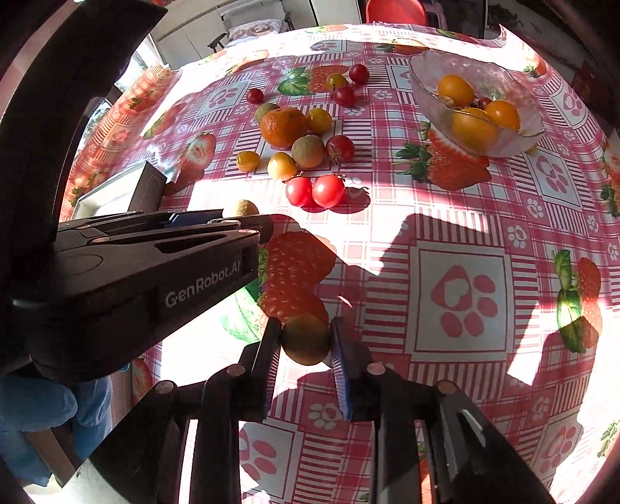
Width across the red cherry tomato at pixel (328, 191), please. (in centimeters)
2.0 centimeters wide.
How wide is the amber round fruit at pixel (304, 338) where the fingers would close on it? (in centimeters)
It measures about 2.6 centimeters.
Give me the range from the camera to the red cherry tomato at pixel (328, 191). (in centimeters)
Approximately 14.5 centimeters.
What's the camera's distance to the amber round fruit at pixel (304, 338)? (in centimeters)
Around 11.0 centimeters.
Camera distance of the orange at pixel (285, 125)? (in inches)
Depth: 6.5 inches.
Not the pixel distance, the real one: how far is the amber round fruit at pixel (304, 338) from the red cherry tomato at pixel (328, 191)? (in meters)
The distance is about 0.090 meters.
